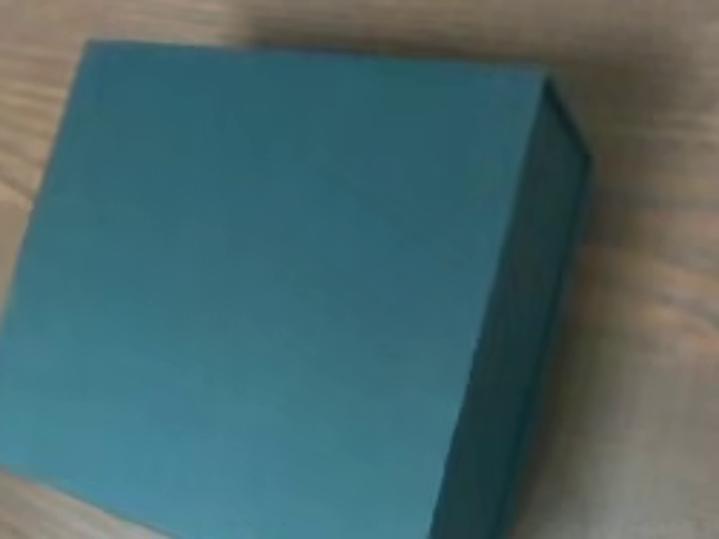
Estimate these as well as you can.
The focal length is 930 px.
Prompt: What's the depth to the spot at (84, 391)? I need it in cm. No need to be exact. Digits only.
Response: 35

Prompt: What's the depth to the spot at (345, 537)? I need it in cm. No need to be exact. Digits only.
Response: 29

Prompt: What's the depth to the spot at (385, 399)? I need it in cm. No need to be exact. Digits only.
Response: 30

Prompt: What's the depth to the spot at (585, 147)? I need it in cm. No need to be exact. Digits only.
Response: 36

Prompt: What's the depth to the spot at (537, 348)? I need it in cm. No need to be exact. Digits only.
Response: 35

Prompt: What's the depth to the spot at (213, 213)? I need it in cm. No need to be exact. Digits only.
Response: 34

